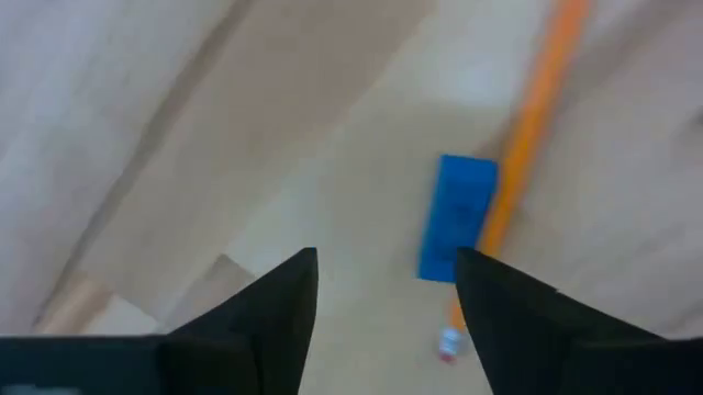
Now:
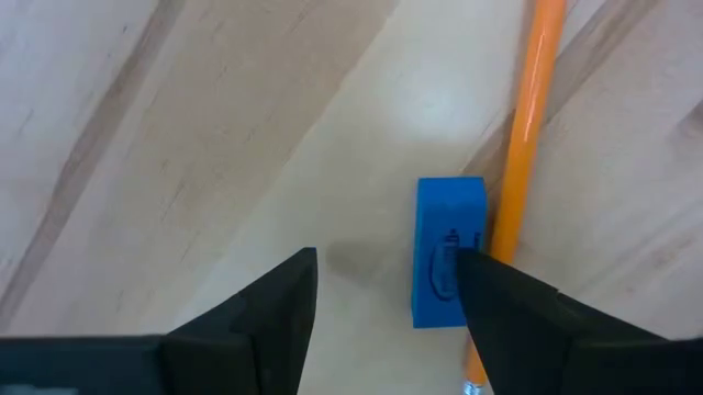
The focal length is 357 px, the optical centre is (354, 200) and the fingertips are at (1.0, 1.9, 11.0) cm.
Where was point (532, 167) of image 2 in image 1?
[536, 150]
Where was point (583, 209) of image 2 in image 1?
[582, 192]
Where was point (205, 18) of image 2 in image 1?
out of view
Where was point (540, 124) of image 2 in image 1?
[549, 114]
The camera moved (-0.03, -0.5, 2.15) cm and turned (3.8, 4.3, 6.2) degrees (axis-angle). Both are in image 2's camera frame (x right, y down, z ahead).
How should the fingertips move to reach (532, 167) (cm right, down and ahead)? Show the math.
In image 1: (536, 150)
Lens distortion: small
Without the rotation = (536, 150) rotated by (-3.8, -4.3, -6.2) degrees = (497, 158)
Disparity in x = 497 - 532 = -35 px
Pixels from centre = 497 - 354 = 143 px
Depth = (focal length × move right - pixels from centre × move ahead) / disparity = (357 × (-0.03) - 143 × 2.15) / (-35) = (-10.71 - 307.45) / (-35) = -318.16 / (-35) = 9.1 cm
Right of the camera = (x - centre x) × depth / focal length = (532 - 354) × 9.1 / 357 = 4.5 cm
Down from the camera = (y - centre y) × depth / focal length = (167 - 200) × 9.1 / 357 = -0.8 cm
From the fingertips = (right, down, depth) - fingertips = (4.5, -0.8, 9.1) - (1.0, 1.9, 11.0) = (3.5, -2.7, -1.9) cm
Is that point where the fingertips would close? no
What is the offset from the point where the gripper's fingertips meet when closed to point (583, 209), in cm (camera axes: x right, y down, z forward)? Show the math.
In image 1: (582, 192)
Lens distortion: small
Without the rotation = (582, 192) rotated by (-3.8, -4.3, -6.2) degrees = (545, 193)
Disparity in x = 545 - 583 = -38 px
Pixels from centre = 545 - 354 = 191 px
Depth = (focal length × move right - pixels from centre × move ahead) / disparity = (357 × (-0.03) - 191 × 2.15) / (-38) = (-10.71 - 410.65) / (-38) = -421.36 / (-38) = 11.1 cm
Right of the camera = (x - centre x) × depth / focal length = (583 - 354) × 11.1 / 357 = 7.1 cm
Down from the camera = (y - centre y) × depth / focal length = (209 - 200) × 11.1 / 357 = 0.3 cm
From the fingertips = (right, down, depth) - fingertips = (7.1, 0.3, 11.1) - (1.0, 1.9, 11.0) = (6.1, -1.6, 0.1) cm
Is that point where the fingertips would close? no
